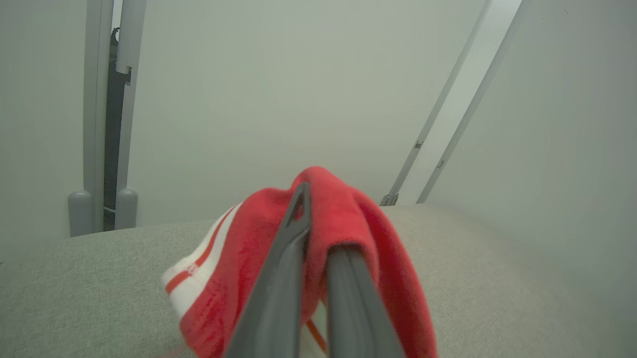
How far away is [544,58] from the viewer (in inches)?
29.64

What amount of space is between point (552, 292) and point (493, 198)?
0.516 meters

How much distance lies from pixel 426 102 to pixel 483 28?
34.0 centimetres

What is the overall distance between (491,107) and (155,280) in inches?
43.87

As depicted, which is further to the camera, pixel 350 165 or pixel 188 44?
pixel 350 165

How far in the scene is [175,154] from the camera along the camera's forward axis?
1.783 ft

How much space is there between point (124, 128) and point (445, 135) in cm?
111.6

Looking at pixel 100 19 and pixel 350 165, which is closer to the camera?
pixel 100 19

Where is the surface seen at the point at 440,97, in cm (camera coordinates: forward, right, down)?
(106.4, 54.4, -35.2)

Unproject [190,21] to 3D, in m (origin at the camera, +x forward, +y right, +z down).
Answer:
(0.440, -0.234, -0.288)

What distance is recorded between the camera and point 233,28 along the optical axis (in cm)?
48.6

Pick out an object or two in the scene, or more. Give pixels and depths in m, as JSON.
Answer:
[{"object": "seat", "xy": [473, 278], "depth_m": 0.391}]

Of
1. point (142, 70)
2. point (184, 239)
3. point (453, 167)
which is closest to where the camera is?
point (184, 239)

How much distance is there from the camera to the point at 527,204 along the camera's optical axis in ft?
2.634

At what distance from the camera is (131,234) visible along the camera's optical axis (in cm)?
29.1

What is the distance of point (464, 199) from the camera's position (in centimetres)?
97.6

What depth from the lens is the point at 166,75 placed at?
46.1 centimetres

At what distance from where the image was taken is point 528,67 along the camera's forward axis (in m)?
0.791
